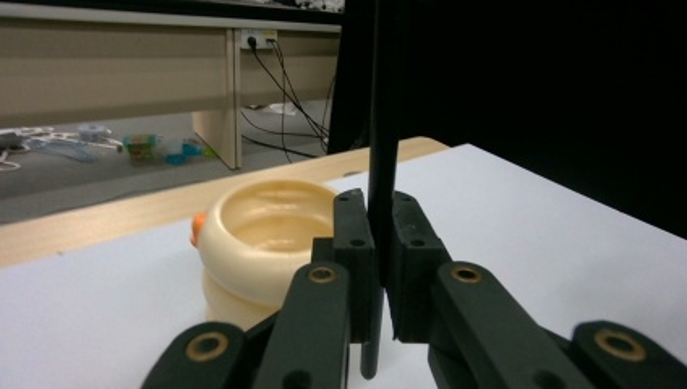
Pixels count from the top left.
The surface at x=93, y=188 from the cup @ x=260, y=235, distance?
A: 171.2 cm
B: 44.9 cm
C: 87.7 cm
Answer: A: 171.2 cm
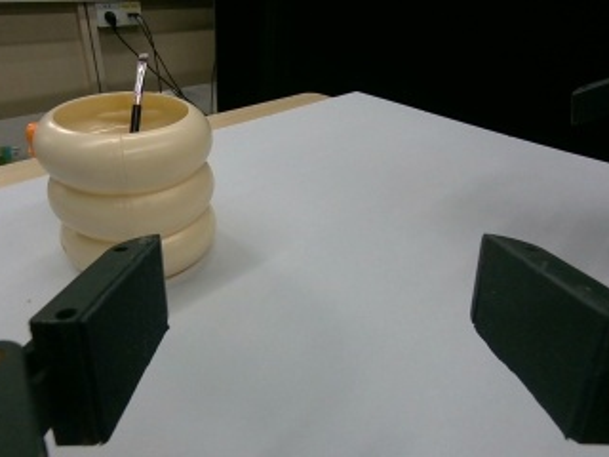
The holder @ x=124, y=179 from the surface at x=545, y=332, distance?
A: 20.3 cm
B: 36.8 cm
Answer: A: 20.3 cm
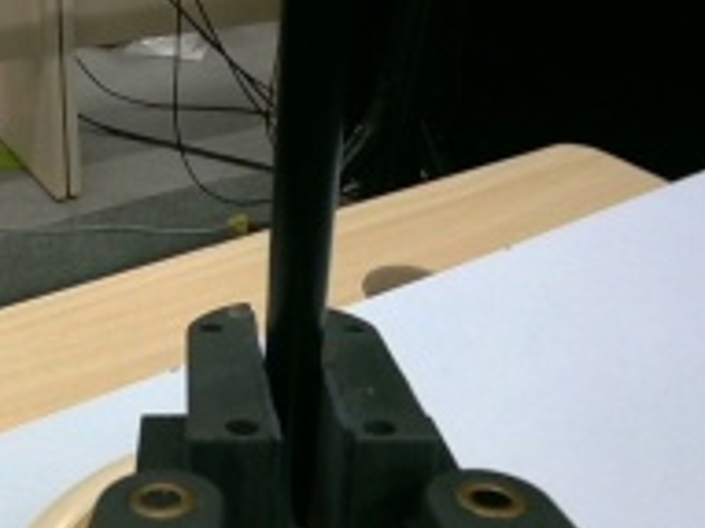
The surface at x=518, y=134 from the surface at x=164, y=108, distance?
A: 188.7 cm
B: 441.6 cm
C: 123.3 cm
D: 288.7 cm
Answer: C: 123.3 cm
